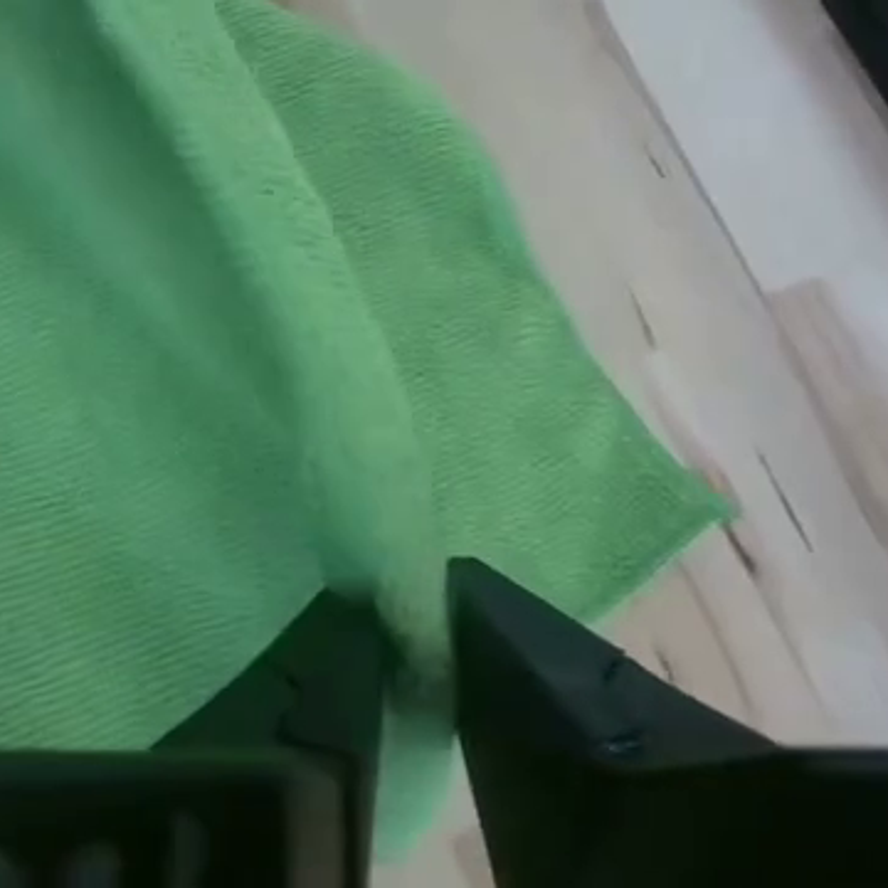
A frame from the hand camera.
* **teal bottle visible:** False.
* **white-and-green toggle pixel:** Not in this picture.
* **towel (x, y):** x=393, y=588
